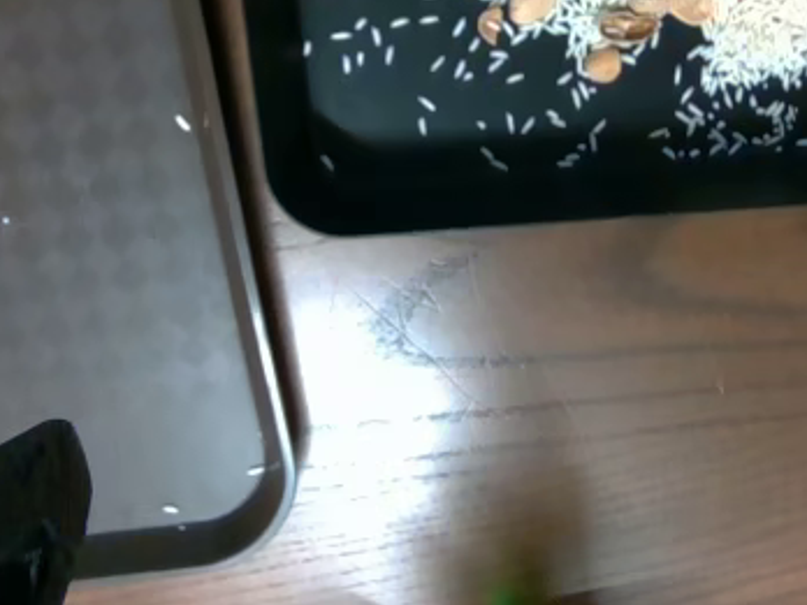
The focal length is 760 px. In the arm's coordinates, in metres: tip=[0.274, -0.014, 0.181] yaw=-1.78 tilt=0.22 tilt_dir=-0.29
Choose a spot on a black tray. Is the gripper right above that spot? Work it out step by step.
Black tray: at (365, 177)
Spot straight below the gripper: (437, 205)
Gap right in the picture ≈ -0.027 m
Gap up in the picture ≈ 0.007 m
Picture right, in the arm's axes = (cos(yaw), sin(yaw)) = (cos(-1.78), sin(-1.78)) = (-0.208, -0.978)
Picture up, in the arm's axes = (-sin(yaw), cos(yaw)) = (0.978, -0.208)
Move = gap right · picture right + gap up · picture up = -0.027 · (-0.208, -0.978) + 0.007 · (0.978, -0.208) = (0.012, 0.025) m
New position = tip + move = (0.274, -0.014) + (0.012, 0.025) = (0.286, 0.011) m
Distance to move = √(0.012² + 0.025²) = 0.028 m
Lined up (within 0.02 m)? 0.028 ≥ 0.02, so no
